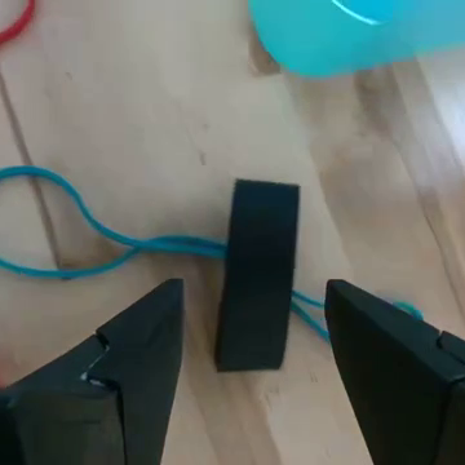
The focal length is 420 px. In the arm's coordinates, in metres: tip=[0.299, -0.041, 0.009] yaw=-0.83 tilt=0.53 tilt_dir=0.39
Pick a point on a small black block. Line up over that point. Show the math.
Small black block: pixel (255, 309)
Spot straight below the gripper: (253, 300)
Offset right in the image ≈ 0.000 m
Offset up in the image ≈ -0.003 m
Image right, in the arm's axes = (cos(yaw), sin(yaw)) = (cos(-0.83), sin(-0.83)) = (0.675, -0.738)
Image up, in the arm's axes = (-sin(yaw), cos(yaw)) = (0.738, 0.675)
Move = offset right · image right + offset up · image up = 0.000 · (0.675, -0.738) + (-0.003) · (0.738, 0.675) = (-0.002, -0.002) m
Target = tip + move = (0.299, -0.041) + (-0.002, -0.002) = (0.297, -0.043) m
Length of the move = √((-0.002)² + (-0.002)²) = 0.003 m
Already lined up (within 0.02 m)? 0.003 < 0.02, so yes
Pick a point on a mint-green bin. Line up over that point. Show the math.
Mint-green bin: pixel (326, 38)
Spot straight below the gripper: (253, 300)
Offset right in the image ≈ 0.015 m
Offset up in the image ≈ 0.071 m
Image right, in the arm's axes = (cos(yaw), sin(yaw)) = (cos(-0.83), sin(-0.83)) = (0.675, -0.738)
Image up, in the arm's axes = (-sin(yaw), cos(yaw)) = (0.738, 0.675)
Move = offset right · image right + offset up · image up = 0.015 · (0.675, -0.738) + 0.071 · (0.738, 0.675) = (0.063, 0.037) m
Target = tip + move = (0.299, -0.041) + (0.063, 0.037) = (0.362, -0.004) m
Length of the move = √(0.063² + 0.037²) = 0.073 m
Already lined up (within 0.02 m)? 0.073 ≥ 0.02, so no
